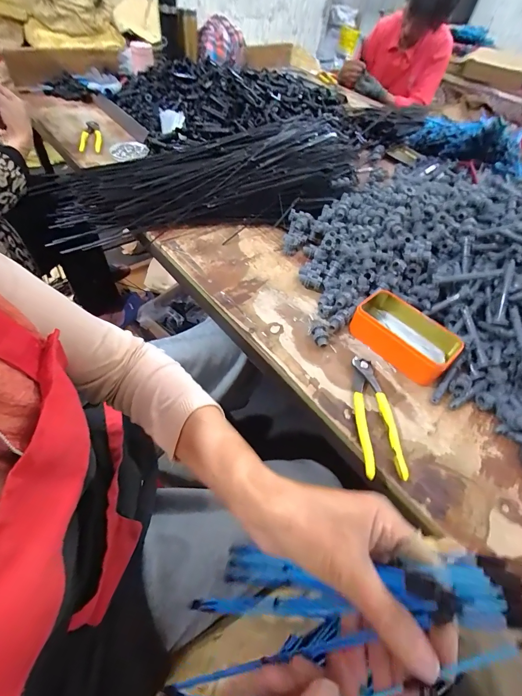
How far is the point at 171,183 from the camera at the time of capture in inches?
24.76

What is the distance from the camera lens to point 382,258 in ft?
1.769

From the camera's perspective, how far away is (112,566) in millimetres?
378

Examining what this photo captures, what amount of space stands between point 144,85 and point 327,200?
2.413 ft

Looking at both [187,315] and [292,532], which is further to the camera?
[187,315]

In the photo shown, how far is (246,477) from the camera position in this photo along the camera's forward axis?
229 millimetres

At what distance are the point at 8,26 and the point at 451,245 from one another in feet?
7.773

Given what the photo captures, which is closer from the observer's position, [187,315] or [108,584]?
[108,584]

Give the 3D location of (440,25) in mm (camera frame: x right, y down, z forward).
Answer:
(751, -1347, 1348)

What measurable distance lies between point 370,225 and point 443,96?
1952 millimetres

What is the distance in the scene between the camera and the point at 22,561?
204mm

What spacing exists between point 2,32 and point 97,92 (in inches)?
53.33

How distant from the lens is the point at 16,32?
160.2 cm

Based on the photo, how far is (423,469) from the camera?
379mm

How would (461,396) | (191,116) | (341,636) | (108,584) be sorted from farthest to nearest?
(191,116) → (461,396) → (108,584) → (341,636)

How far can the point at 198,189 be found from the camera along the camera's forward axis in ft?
2.067

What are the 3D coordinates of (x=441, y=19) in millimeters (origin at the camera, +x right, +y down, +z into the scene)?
(761, -1388, 1363)

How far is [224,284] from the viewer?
21.45 inches

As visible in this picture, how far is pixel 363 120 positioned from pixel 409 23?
2.551 feet

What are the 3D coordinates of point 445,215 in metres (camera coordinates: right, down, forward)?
(0.318, -0.229, 0.557)

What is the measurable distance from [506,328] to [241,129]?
73.7cm

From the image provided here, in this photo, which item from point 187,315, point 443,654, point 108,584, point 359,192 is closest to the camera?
point 443,654

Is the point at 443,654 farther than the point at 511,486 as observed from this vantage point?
No
